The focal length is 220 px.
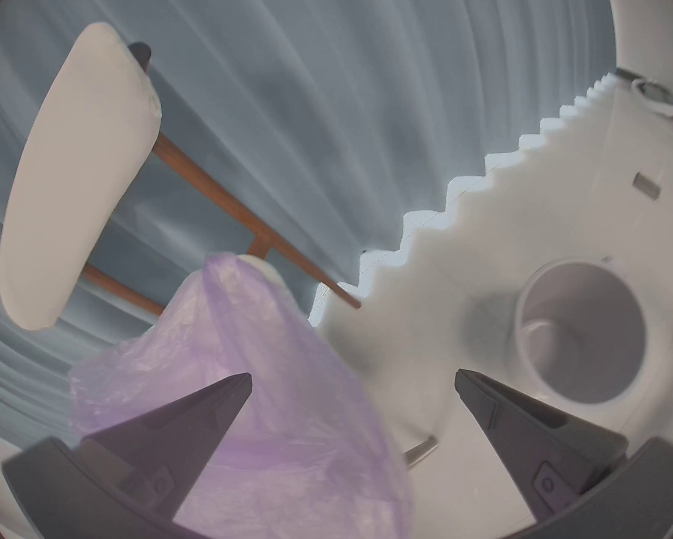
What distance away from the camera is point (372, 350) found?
57.4 cm

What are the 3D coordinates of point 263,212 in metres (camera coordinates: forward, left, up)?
(0.415, 0.144, 0.113)

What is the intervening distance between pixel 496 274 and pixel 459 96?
0.494 m

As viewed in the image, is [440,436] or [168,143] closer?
[168,143]

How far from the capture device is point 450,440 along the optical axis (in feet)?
1.209

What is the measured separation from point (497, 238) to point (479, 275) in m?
0.135

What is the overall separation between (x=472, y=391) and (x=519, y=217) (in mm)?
709

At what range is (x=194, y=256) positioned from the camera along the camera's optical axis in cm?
41.9

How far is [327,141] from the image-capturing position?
0.388m

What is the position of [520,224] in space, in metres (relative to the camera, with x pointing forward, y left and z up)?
(0.517, -0.544, 0.133)

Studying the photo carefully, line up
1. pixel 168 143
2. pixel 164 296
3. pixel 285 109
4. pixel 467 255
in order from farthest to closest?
pixel 467 255 → pixel 164 296 → pixel 285 109 → pixel 168 143

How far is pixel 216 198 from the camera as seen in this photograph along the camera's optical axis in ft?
0.986

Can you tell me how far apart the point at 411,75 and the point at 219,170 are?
0.413 m

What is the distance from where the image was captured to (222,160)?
1.060 ft

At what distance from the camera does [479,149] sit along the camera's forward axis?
55.8cm

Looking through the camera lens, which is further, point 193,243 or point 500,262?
point 500,262

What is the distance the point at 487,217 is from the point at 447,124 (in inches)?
12.10

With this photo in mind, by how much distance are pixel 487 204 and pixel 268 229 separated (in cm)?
67.0

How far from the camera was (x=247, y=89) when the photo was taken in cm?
30.2

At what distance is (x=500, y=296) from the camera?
1.531 feet

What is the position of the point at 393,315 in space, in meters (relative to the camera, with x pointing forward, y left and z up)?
(0.595, -0.160, -0.129)

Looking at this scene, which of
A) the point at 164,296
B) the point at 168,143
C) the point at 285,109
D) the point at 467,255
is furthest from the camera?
the point at 467,255
